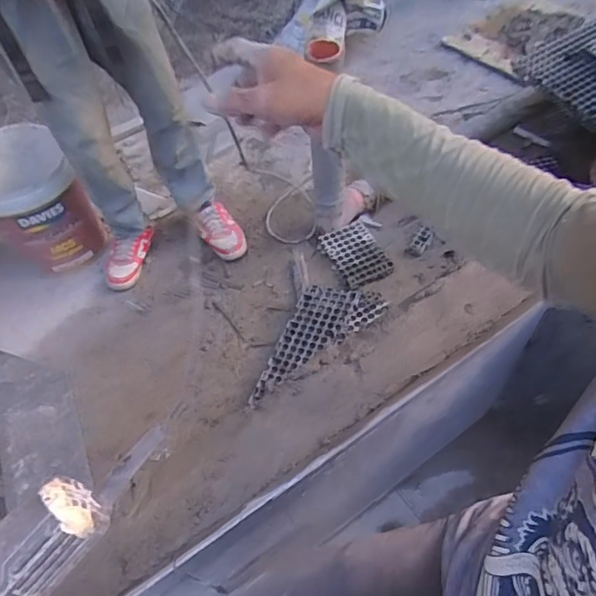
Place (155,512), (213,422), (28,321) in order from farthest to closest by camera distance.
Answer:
1. (28,321)
2. (213,422)
3. (155,512)

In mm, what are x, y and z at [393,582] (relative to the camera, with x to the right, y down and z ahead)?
(105, 312, 497)

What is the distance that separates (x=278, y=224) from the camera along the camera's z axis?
1.71 m

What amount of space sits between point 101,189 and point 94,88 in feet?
0.87

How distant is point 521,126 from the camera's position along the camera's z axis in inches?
71.12

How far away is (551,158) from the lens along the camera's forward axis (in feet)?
5.59

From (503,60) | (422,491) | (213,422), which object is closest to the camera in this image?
(422,491)

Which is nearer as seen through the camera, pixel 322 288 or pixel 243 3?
pixel 322 288

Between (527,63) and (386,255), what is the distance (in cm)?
68.4

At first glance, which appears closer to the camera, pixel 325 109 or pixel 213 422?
pixel 325 109

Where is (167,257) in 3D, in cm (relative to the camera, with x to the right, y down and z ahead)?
(-41.4, -11.9, 162.4)

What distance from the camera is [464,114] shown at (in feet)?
6.21

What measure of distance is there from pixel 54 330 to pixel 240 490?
114.0cm

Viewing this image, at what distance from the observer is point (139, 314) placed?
1.48 m

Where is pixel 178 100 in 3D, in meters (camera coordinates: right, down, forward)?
(-0.292, -0.475, 1.296)

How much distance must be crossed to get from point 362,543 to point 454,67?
2.14 meters

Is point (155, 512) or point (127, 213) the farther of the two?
point (127, 213)

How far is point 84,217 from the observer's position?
1.58 metres

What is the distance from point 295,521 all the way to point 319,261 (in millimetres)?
968

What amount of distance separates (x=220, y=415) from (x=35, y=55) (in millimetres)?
839

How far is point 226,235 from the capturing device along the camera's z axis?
62.64 inches

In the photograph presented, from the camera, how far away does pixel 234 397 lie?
126.0 centimetres

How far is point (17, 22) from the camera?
97.4 centimetres
